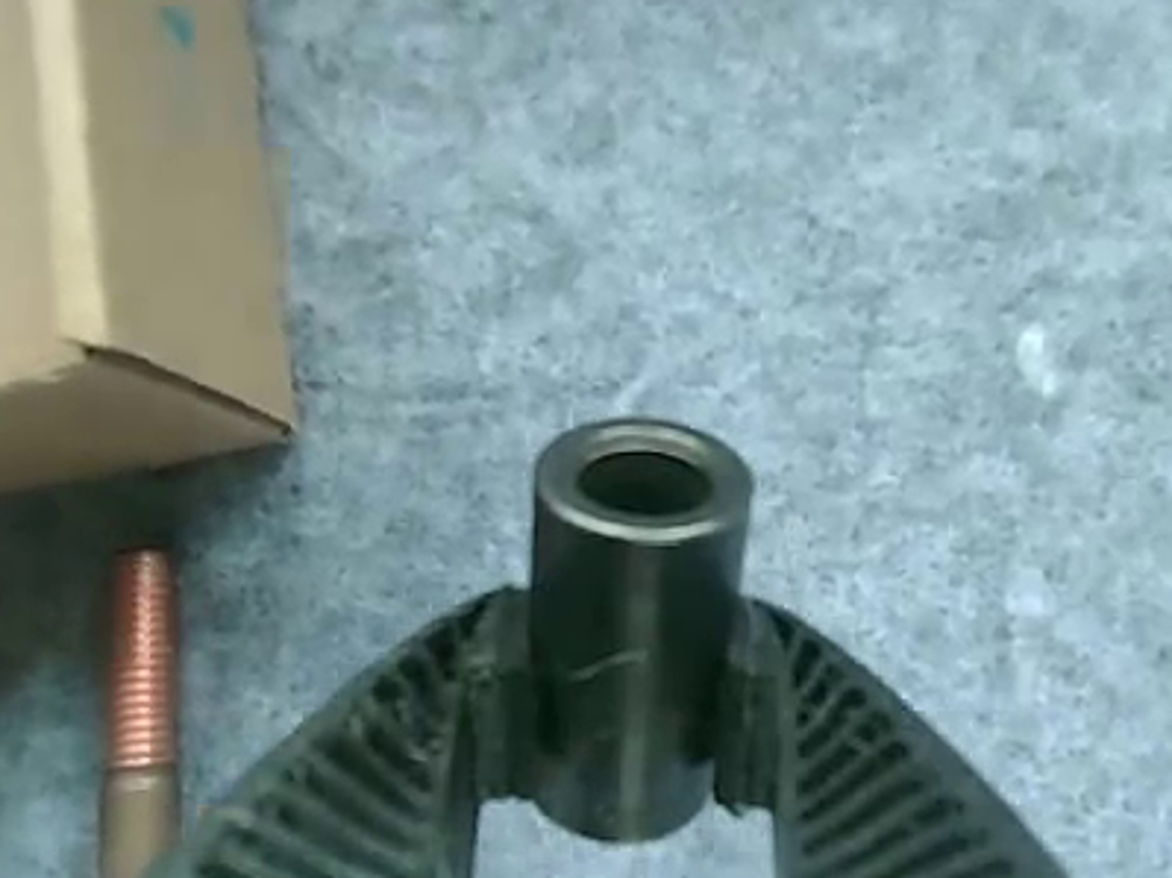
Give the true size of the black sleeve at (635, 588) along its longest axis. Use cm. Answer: ~3.8 centimeters
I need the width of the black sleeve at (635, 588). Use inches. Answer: ~0.7 inches
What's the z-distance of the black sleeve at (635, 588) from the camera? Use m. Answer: ~0.106 meters
